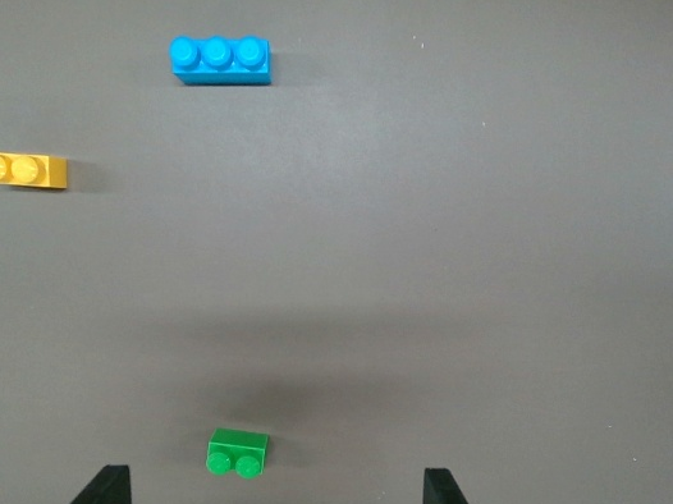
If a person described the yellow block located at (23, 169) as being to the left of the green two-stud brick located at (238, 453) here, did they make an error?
no
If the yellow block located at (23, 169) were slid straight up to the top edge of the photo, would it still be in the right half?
no
